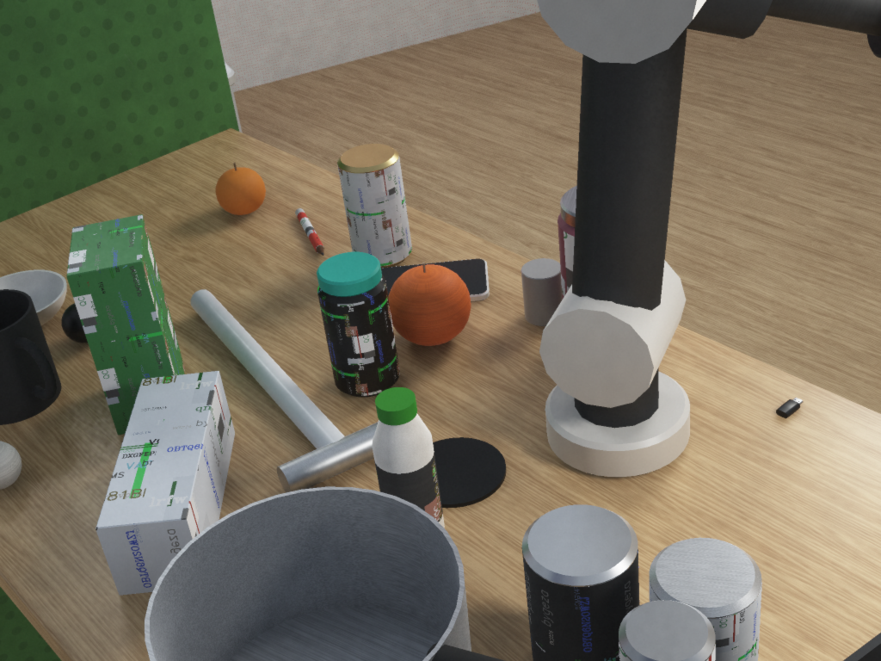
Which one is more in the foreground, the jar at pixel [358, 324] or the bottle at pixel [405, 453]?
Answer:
bottle
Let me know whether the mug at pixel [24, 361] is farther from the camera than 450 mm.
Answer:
yes
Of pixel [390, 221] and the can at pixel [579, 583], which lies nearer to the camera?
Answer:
can at pixel [579, 583]
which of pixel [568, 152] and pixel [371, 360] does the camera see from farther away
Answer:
pixel [568, 152]
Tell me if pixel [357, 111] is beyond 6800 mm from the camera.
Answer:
no
